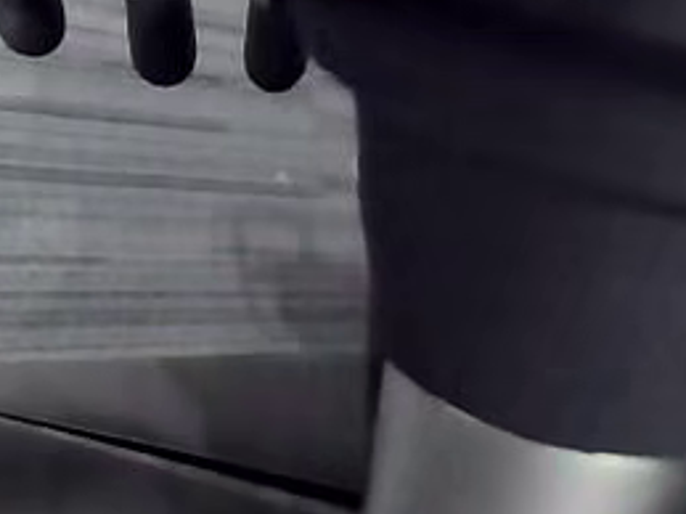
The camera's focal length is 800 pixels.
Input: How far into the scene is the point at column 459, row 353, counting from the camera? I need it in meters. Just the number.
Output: 0.069
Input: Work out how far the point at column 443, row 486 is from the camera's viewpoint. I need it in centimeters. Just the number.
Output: 7.4
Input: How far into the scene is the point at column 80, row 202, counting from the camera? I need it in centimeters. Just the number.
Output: 62.6
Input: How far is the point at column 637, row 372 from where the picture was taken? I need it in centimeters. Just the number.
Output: 6.5
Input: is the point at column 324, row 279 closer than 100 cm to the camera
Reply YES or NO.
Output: YES
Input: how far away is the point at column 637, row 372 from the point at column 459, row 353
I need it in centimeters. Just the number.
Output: 1.4
